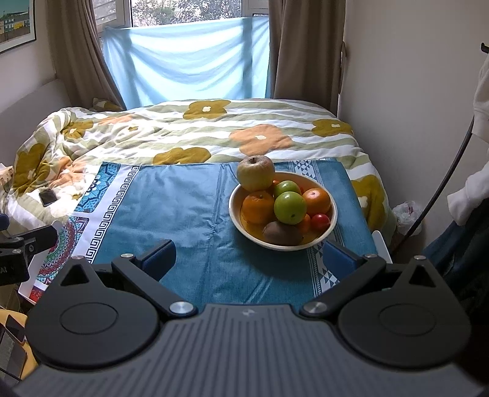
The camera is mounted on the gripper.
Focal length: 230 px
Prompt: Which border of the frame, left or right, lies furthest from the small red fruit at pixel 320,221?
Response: left

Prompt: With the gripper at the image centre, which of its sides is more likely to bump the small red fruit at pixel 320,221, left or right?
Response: right

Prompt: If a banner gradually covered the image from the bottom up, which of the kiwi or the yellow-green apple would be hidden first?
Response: the kiwi

